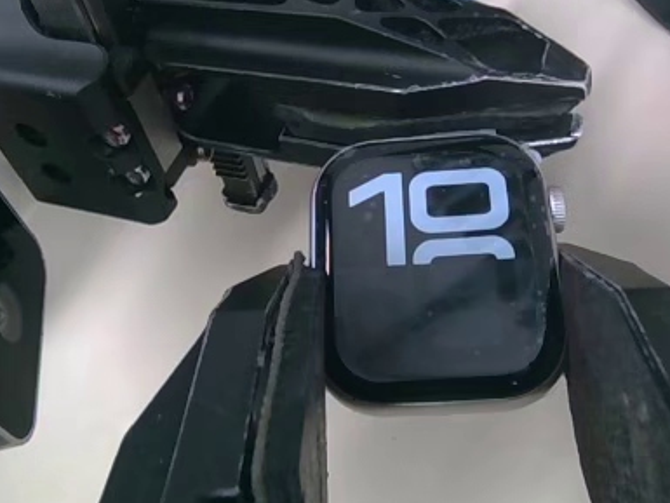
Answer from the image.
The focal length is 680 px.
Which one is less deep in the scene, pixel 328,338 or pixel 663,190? pixel 328,338
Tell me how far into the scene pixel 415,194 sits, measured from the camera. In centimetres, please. around 9.7 centimeters
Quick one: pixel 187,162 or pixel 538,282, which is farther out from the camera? pixel 187,162
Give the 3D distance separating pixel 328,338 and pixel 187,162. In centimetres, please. around 5.4 centimeters
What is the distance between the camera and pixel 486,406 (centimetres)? around 9.4 centimeters
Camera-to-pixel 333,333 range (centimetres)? around 9.5 centimeters
